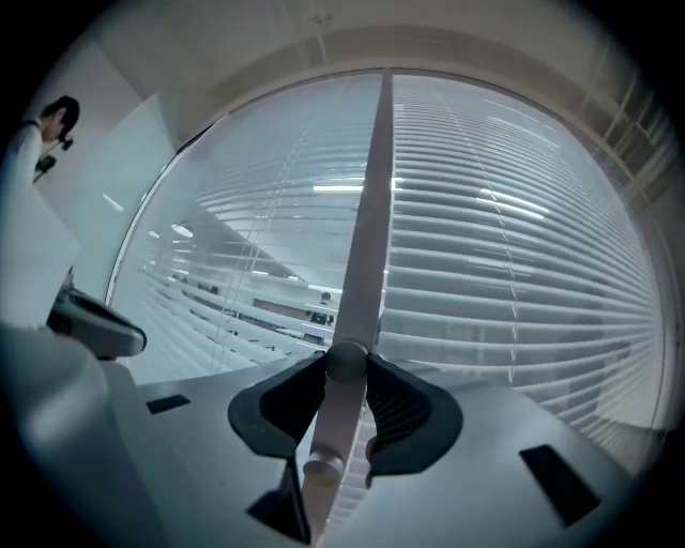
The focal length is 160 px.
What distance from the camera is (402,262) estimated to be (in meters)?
0.14

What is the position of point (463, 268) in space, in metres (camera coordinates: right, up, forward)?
(0.110, 0.004, 0.127)

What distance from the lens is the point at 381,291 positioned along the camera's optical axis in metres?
0.12

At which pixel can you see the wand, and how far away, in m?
[340,411], 0.104 m

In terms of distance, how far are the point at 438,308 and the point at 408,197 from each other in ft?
0.39

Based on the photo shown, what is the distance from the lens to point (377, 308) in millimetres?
118

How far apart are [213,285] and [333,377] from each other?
215 millimetres

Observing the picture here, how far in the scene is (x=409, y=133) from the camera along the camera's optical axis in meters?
0.20

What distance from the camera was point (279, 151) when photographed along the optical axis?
27.4 centimetres

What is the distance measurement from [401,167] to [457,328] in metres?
0.19

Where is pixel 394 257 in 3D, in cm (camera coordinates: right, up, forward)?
(4.6, 1.4, 14.2)

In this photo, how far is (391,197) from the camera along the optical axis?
15.2 cm

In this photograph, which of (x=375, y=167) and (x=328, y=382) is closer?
(x=328, y=382)

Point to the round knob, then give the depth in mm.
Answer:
[345,360], 109 mm

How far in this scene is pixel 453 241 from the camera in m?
0.14

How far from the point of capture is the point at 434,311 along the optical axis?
0.12 meters

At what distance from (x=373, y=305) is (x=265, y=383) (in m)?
0.09

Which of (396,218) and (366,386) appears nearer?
(366,386)

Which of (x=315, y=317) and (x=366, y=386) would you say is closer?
(x=366, y=386)
